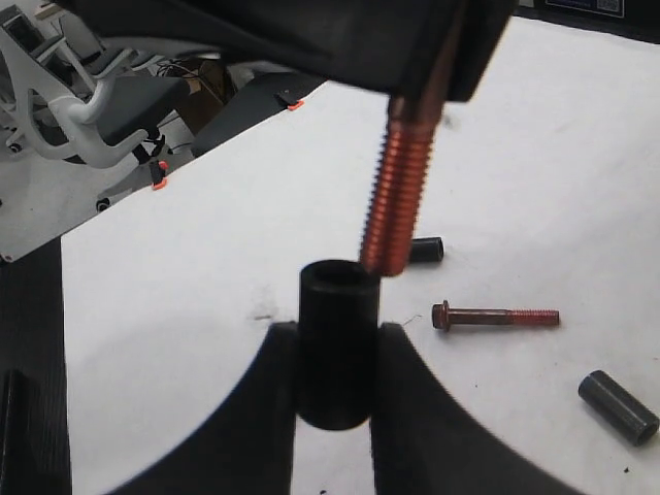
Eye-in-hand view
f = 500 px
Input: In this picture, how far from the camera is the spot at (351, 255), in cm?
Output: The spot at (351, 255) sits about 40.2 cm away.
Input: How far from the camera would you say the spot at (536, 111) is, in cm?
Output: Approximately 46.0 cm.
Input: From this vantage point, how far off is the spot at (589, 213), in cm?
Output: The depth is 35.3 cm.
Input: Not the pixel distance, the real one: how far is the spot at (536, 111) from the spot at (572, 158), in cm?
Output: Best guess: 7.8 cm.
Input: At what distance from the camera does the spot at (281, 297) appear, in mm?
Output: I'd estimate 394 mm.
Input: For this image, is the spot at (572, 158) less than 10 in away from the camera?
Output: no
